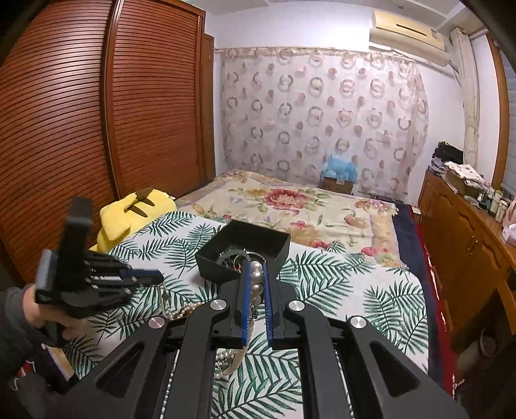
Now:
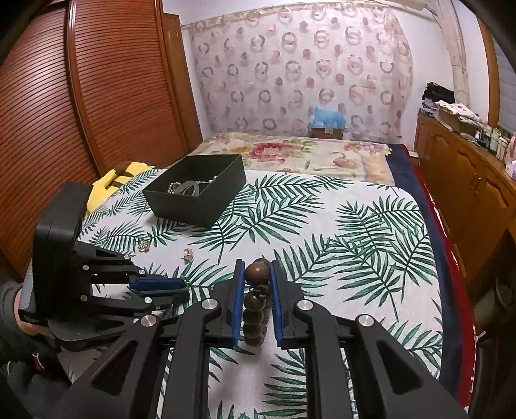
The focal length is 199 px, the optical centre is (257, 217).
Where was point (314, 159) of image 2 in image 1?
[326, 213]
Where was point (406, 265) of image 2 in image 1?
[408, 340]
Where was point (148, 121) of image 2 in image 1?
[172, 146]
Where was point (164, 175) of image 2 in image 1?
[213, 239]
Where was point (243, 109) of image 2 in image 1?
[260, 146]
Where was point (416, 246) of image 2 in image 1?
[416, 324]
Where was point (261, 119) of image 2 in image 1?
[276, 159]
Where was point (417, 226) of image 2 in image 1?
[419, 308]
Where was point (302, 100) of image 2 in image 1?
[319, 147]
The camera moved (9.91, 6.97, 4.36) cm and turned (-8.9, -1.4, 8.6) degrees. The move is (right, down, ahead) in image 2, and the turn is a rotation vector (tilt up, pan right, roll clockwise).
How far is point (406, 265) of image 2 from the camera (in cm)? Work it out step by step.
Match in image 1: (408, 340)
Lens distortion: too large to triangulate
Estimated depth: about 17.6 cm
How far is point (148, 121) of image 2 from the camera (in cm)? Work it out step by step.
Match in image 1: (172, 146)
Lens distortion: too large to triangulate
Estimated depth: about 101.2 cm
